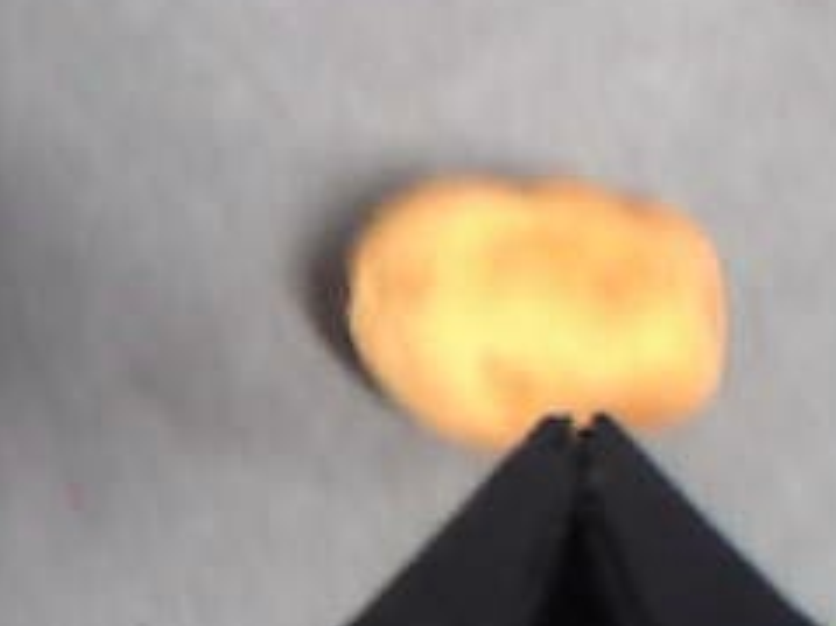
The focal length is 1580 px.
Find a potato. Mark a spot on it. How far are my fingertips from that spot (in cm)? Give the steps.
Where the fingertips would meet: at (587, 530), depth ≈ 12.3 cm
Potato: at (505, 302), depth ≈ 37.2 cm
Forward = object depth - fingertip depth = 37.2 - 12.3 = 24.9 cm
Right of the fingertips ≈ -1.7 cm
Down from the fingertips ≈ 0.6 cm
Straight-line distance = √(forward² + right² + down²) = √(24.9² + (-1.7)² + 0.6²) = 25.0 cm
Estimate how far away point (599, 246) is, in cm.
38.4
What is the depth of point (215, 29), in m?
0.414
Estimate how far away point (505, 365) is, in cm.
36.9
